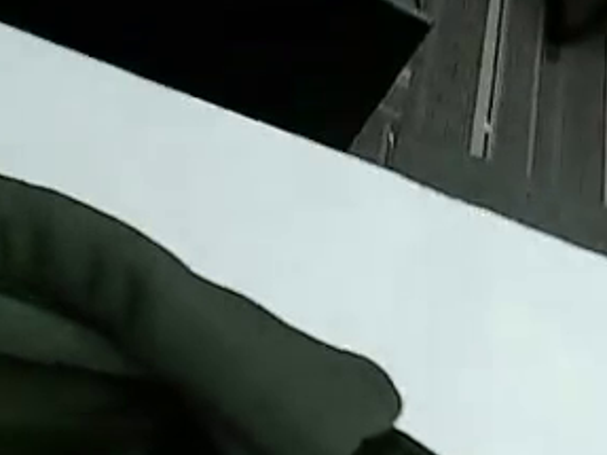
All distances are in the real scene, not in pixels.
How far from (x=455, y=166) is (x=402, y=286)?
42.49 inches

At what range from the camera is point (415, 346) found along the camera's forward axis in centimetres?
40.3

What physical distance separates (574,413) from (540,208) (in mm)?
1101

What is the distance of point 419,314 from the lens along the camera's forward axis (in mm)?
412

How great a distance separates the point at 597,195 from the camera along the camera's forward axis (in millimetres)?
1524

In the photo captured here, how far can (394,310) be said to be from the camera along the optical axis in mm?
410

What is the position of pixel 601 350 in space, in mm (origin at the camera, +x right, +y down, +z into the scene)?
(134, 55, 428)

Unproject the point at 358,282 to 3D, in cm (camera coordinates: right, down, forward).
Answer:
(2.4, 2.4, 41.3)

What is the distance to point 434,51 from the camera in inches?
62.45

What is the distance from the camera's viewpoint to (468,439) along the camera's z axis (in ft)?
1.270

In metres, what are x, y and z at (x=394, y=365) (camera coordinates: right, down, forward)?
(0.038, 0.057, 0.396)

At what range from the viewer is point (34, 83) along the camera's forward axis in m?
0.421

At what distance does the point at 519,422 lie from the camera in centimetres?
39.8

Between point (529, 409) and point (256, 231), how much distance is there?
0.139m

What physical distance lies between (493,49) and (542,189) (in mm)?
279

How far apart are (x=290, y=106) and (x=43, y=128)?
754 millimetres

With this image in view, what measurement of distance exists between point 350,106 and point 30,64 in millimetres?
735

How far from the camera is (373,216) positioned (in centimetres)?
43.3
